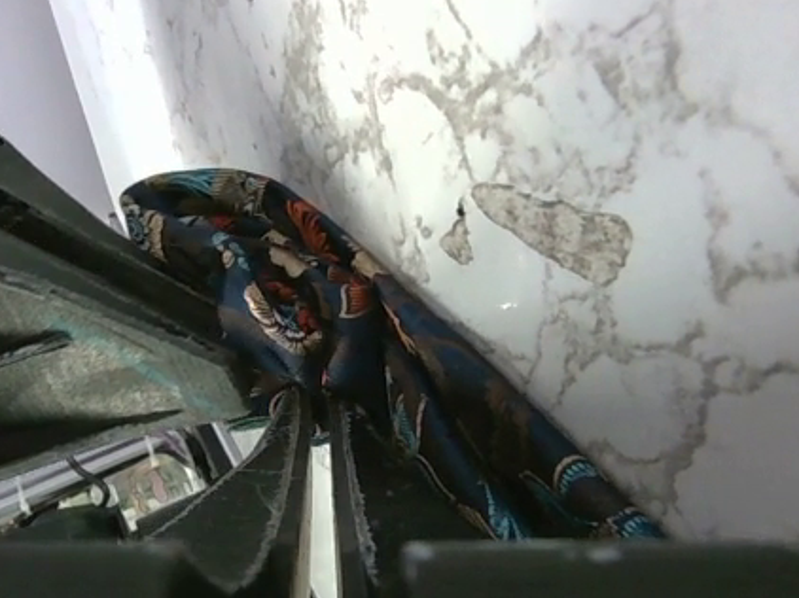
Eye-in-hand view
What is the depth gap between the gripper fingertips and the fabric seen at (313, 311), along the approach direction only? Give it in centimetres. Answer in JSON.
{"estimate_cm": 0.5}
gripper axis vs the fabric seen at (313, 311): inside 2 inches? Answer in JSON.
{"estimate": true}
